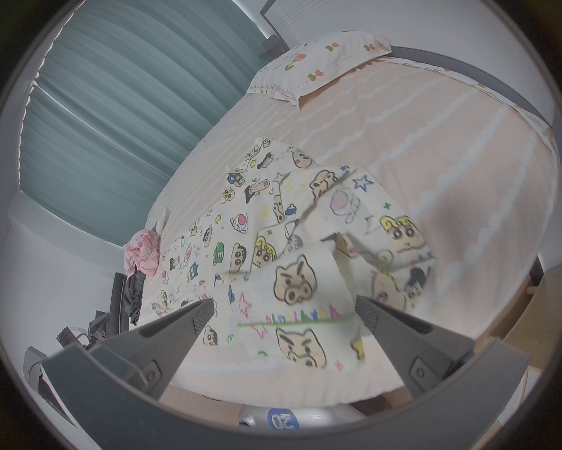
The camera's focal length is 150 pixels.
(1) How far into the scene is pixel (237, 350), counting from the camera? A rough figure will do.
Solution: 18 cm.
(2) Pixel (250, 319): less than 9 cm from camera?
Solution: No.
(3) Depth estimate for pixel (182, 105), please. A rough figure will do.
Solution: 96 cm.
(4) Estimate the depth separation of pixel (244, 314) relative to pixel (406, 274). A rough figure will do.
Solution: 6 cm.
